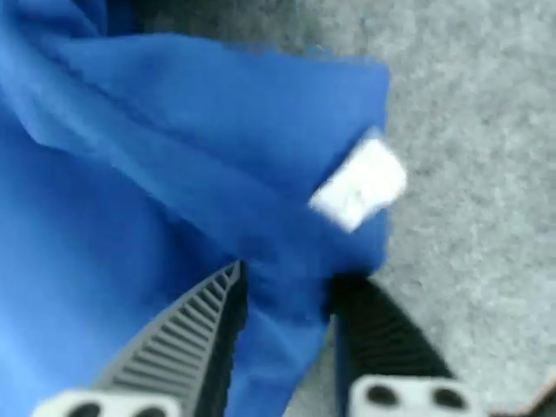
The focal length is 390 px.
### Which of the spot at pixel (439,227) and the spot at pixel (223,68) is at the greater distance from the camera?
The spot at pixel (439,227).

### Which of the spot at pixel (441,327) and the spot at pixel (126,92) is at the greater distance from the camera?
The spot at pixel (441,327).

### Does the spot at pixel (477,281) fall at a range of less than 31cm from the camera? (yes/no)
Yes.

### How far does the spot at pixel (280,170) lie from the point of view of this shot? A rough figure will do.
About 13cm.

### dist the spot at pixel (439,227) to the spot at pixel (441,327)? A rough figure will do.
About 4cm.

